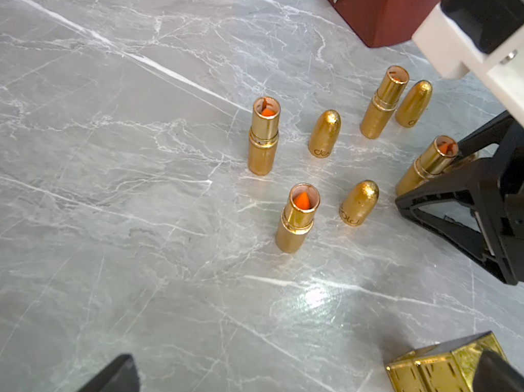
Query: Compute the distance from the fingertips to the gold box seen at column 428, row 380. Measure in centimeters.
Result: about 9.5 cm
